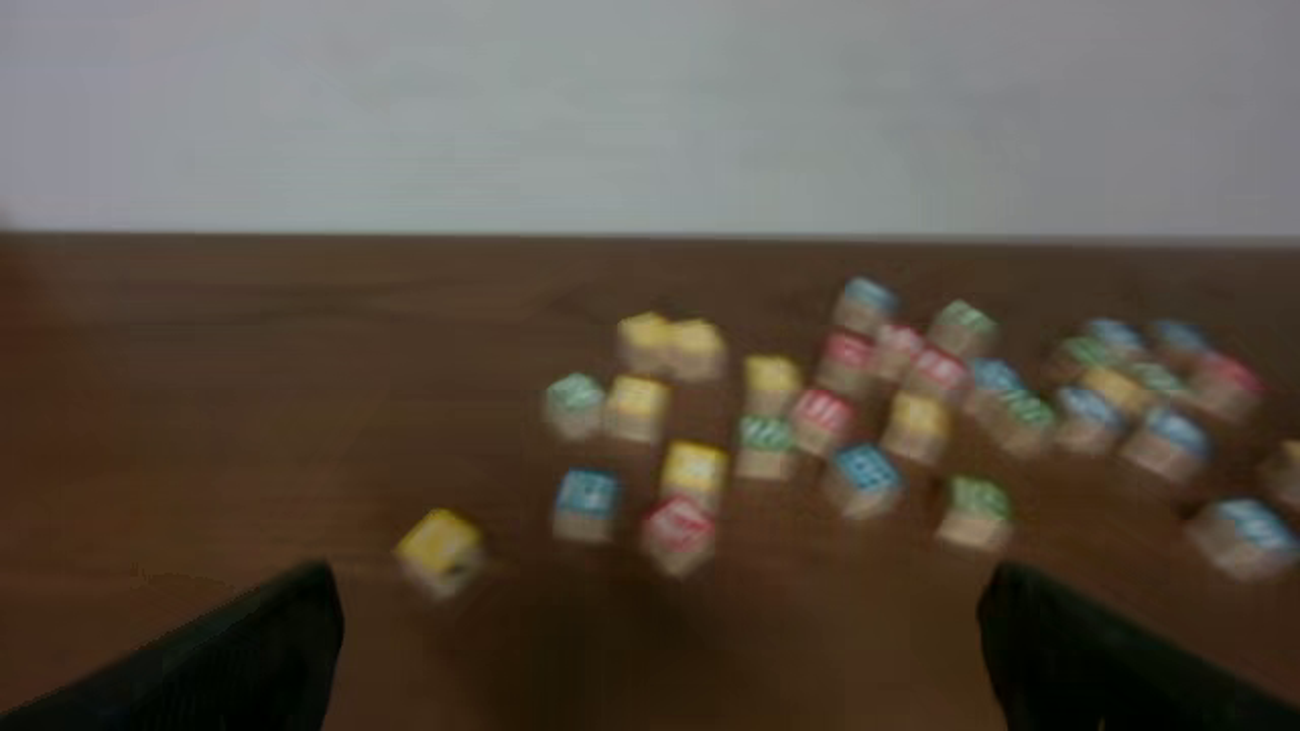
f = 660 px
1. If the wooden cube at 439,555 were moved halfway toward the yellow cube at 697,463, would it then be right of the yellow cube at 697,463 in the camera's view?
no
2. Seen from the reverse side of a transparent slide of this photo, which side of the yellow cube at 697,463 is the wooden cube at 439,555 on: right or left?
right
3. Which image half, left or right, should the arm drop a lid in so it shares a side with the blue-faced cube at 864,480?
right
